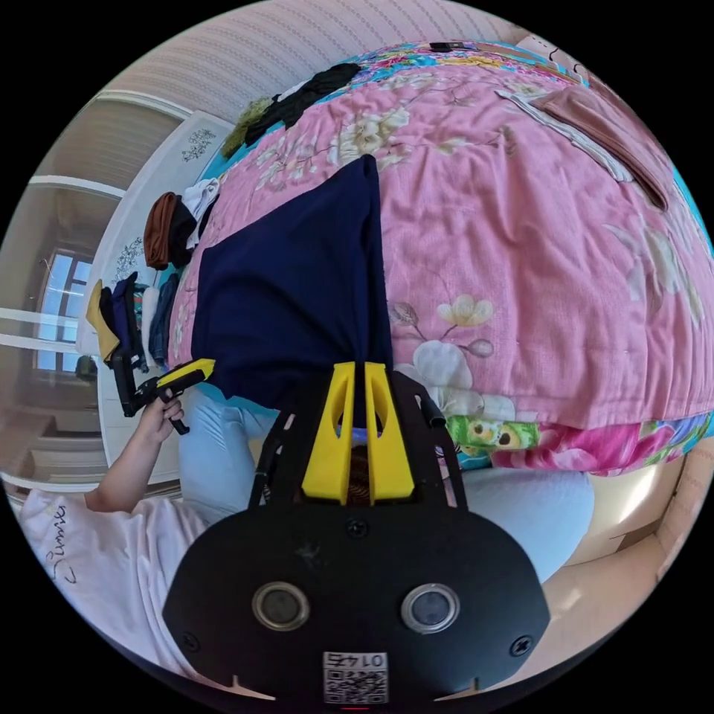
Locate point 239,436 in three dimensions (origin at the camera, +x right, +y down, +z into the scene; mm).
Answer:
(-258, 161, 410)

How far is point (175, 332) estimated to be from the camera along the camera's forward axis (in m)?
0.46

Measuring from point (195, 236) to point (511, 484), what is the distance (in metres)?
0.87

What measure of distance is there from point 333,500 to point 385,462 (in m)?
0.02

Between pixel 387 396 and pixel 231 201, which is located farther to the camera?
pixel 231 201

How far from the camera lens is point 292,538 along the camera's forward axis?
0.04 metres

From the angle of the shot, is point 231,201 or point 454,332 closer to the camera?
point 454,332

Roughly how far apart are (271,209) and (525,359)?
0.41 meters

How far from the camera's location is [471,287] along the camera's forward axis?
0.13m

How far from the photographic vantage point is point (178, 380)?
0.801 ft

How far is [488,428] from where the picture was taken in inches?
5.43

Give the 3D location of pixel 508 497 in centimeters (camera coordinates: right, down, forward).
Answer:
(13.6, 11.7, 13.1)

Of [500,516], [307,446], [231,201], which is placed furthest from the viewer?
[231,201]

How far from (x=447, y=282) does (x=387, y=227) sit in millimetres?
79

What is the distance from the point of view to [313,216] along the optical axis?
0.19 metres

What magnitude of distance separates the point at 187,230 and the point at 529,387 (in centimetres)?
76.4

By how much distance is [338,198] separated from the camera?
0.563ft

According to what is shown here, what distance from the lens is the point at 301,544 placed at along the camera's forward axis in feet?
0.13

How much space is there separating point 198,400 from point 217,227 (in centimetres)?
42.8

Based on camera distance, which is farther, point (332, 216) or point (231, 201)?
point (231, 201)

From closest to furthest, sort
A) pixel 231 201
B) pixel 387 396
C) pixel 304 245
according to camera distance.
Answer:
pixel 387 396 < pixel 304 245 < pixel 231 201

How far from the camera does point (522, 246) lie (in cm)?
10.7

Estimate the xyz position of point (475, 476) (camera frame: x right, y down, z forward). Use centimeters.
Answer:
(12.5, 11.5, 17.6)
